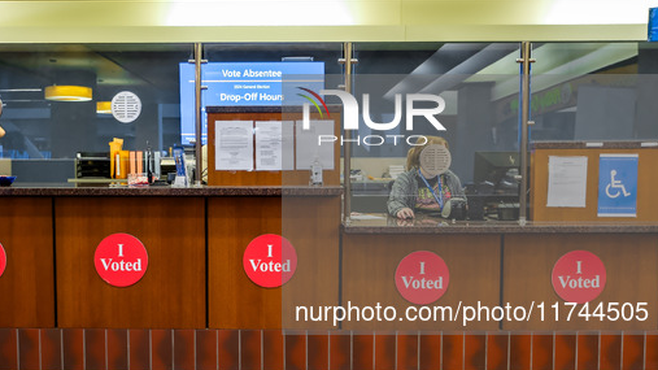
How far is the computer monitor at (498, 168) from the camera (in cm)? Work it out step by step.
Edges: (473, 166), (519, 166)
Real size ≈ 27.6 cm
Size in pixels = 519 − 473 = 46 px
Focal length ≈ 570 px
Depth = focal length × real size ÷ size in pixels = 570 × 27.6 ÷ 46 = 342.0 cm
